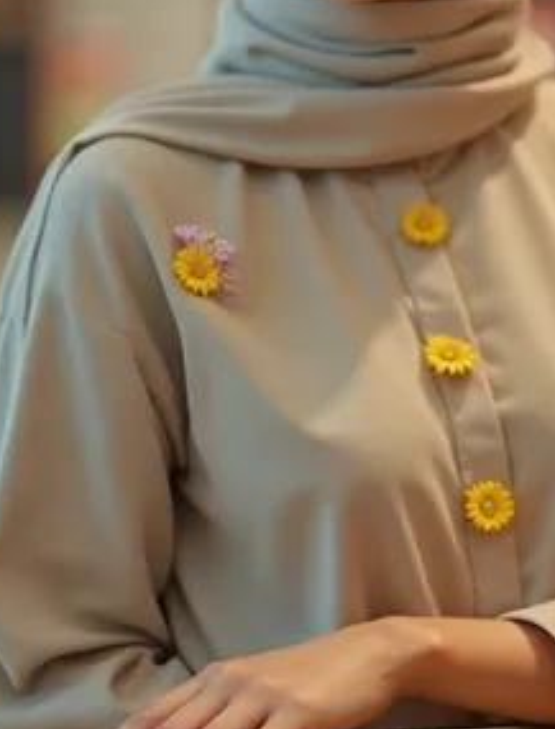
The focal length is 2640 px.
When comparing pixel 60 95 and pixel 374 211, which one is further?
pixel 60 95

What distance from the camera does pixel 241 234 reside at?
196cm

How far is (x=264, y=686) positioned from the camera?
175cm

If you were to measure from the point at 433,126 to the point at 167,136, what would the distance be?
203 mm

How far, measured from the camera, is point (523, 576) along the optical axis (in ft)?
6.46

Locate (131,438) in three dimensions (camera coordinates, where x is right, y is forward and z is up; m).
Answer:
(-0.10, 1.91, -0.05)

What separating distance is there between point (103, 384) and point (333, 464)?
6.8 inches

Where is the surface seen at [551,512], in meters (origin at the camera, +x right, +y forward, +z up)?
(0.20, 1.96, -0.11)

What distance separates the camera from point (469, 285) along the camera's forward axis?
6.58 ft

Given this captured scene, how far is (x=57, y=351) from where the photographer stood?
1.92 m

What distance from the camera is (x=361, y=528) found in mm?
1899

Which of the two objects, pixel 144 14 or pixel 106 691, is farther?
pixel 144 14

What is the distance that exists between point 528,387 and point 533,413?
2 cm

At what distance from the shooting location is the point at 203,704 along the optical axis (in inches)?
68.4

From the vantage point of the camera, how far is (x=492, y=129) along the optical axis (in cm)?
208

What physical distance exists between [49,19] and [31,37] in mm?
617

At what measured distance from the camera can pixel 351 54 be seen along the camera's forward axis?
6.64 feet

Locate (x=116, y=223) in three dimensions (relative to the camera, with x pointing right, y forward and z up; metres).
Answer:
(-0.12, 1.94, 0.10)

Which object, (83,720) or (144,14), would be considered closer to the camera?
(83,720)

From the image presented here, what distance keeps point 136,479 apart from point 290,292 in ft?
0.60

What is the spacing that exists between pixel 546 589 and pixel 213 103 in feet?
1.46
